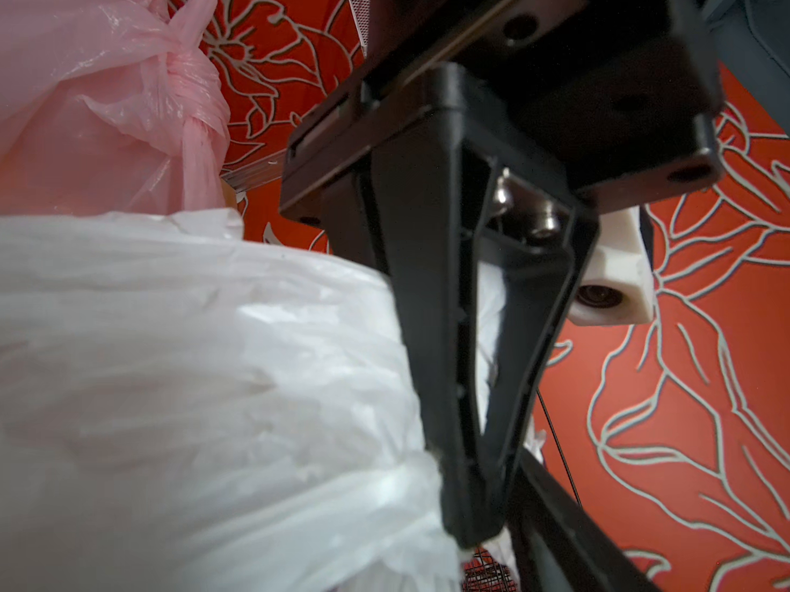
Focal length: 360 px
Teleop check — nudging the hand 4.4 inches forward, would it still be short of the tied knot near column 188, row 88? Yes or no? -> Yes.
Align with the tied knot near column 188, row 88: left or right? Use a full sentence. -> Aligning the TCP with the tied knot near column 188, row 88 requires a shift to the left.
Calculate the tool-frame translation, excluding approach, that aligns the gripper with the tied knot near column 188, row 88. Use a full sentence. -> In the tool frame, pointing the fingers straight at the tied knot near column 188, row 88 calls for a shift of 5.5 inches left and 3.0 inches up.
